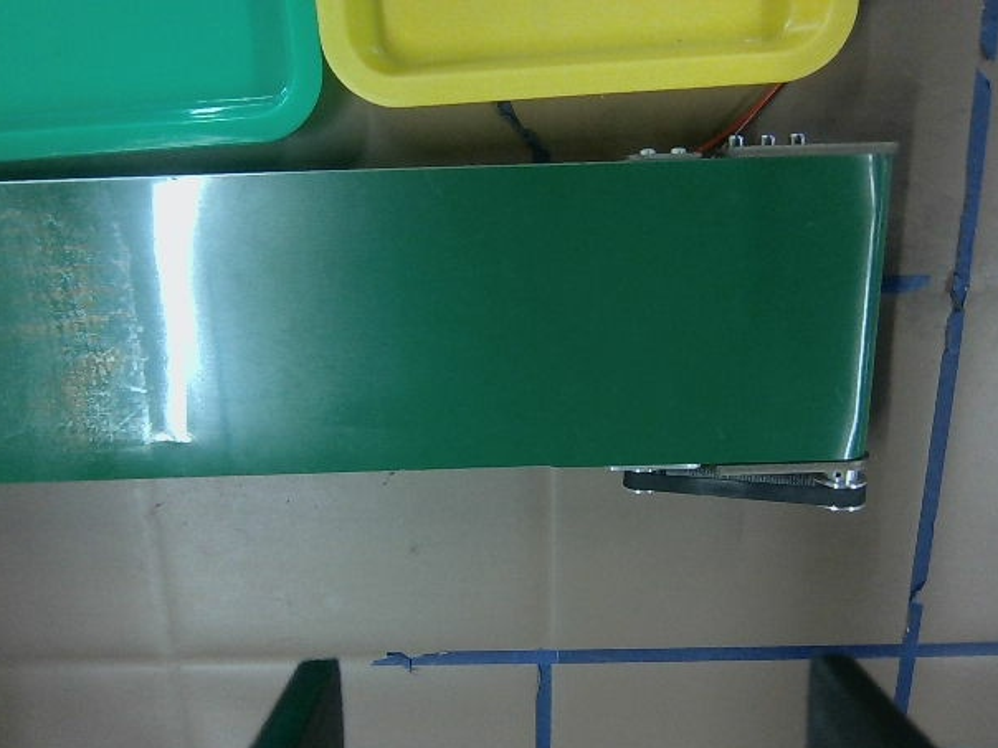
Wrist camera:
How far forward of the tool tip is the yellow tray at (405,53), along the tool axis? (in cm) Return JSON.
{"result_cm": 26.0}
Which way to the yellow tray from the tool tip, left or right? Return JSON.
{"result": "left"}
